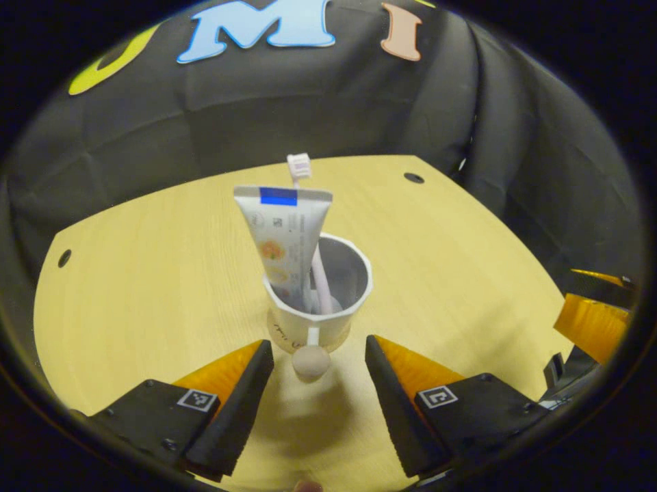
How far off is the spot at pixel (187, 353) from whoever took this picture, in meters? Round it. approximately 0.17 m
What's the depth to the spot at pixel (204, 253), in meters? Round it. approximately 0.27 m
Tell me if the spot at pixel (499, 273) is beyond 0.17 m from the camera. yes
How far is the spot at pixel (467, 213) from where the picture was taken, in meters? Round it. approximately 0.40 m
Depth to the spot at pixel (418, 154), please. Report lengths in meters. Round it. approximately 0.62 m
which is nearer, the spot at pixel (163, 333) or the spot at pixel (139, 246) the spot at pixel (163, 333)
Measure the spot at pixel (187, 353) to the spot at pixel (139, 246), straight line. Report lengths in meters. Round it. approximately 0.23 m
